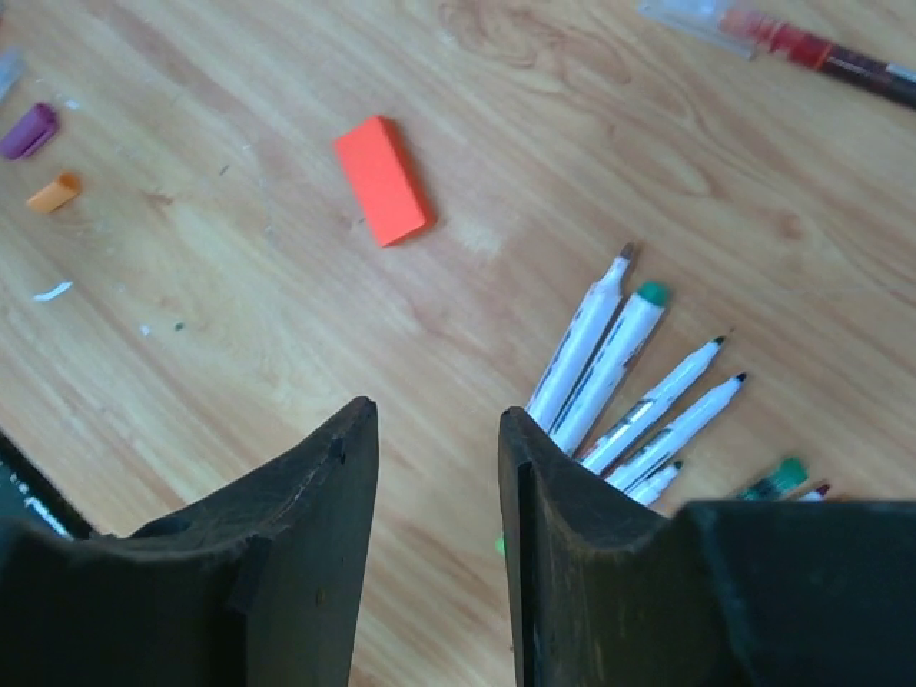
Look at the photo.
end effector approach offset of the orange-red block (m) = 0.142
the purple cap approach-axis distance ahead of gripper (m) = 0.213
the pen near (674, 385) fingertip range (m) = 0.123
L/R of the purple cap w.r.t. gripper = left
the orange-red block lateral side vs the fingertips = left
